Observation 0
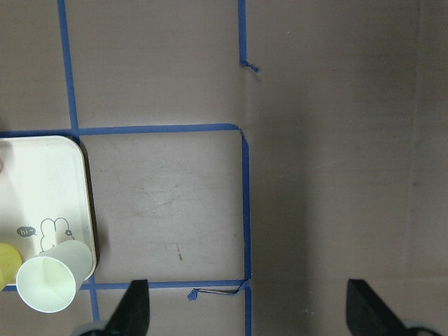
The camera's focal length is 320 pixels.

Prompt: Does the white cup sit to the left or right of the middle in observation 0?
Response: left

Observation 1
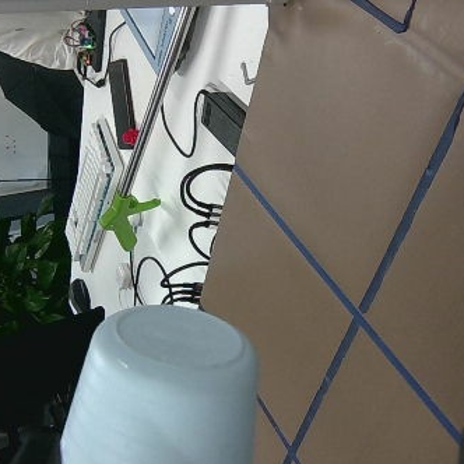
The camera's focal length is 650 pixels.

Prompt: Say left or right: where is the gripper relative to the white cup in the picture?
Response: right

